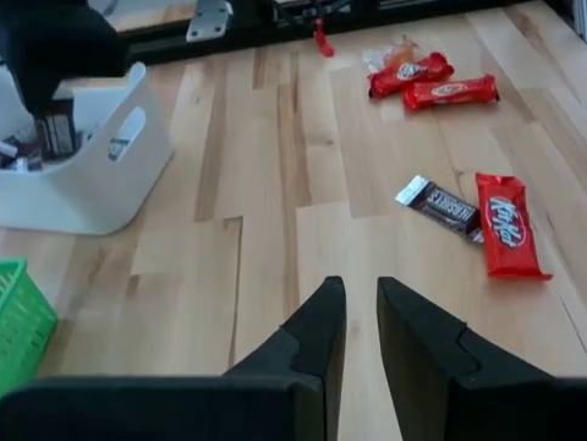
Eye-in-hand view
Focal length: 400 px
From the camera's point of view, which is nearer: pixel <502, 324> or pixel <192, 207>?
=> Pixel <502, 324>.
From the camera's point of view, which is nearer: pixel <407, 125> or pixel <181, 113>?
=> Pixel <407, 125>.
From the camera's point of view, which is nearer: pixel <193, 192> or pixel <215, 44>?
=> Pixel <193, 192>.
